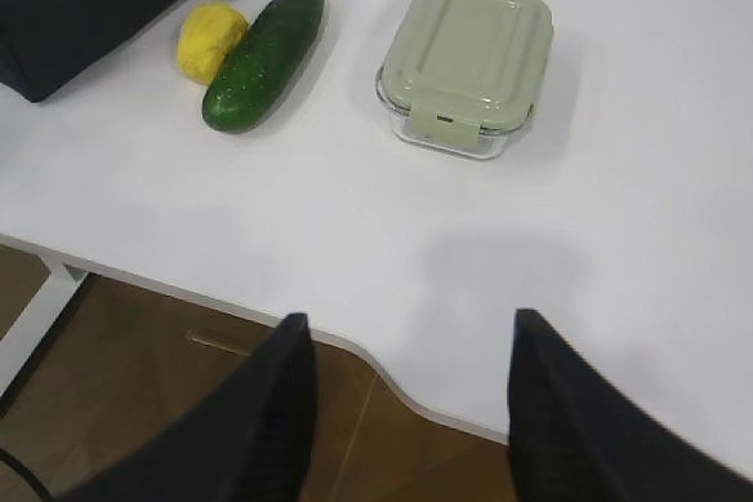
> To approach the lemon seen at (210, 41) from its side facing away from the gripper, should you come in from the left or right, in the camera's view?
A: right
B: left
B
> Could the gripper sweep through the whole left half of the photo and hit the lemon seen at (210, 41)?
A: yes
B: no
A
